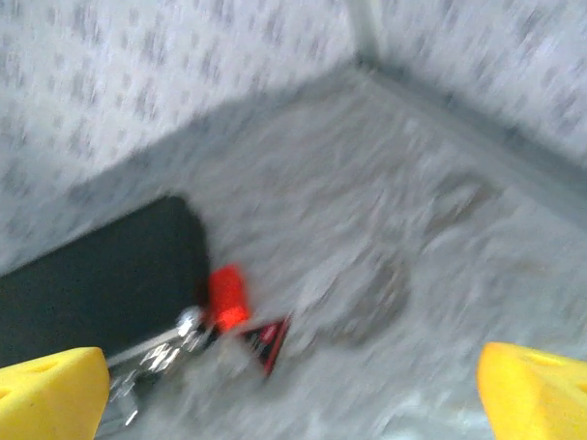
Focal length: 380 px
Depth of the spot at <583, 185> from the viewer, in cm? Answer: ~38cm
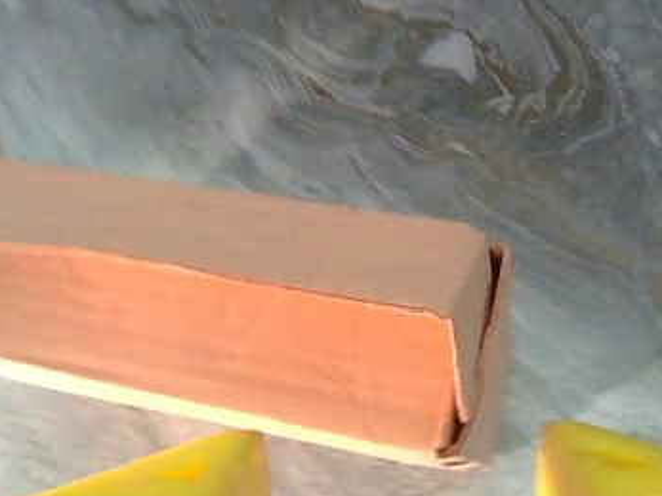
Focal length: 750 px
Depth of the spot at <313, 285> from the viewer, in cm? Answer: ~13cm
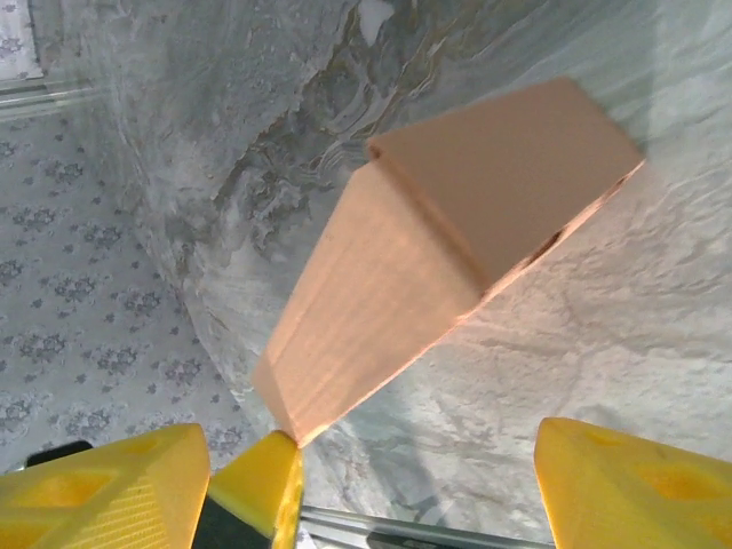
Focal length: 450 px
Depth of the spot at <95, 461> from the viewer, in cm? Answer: ~7cm
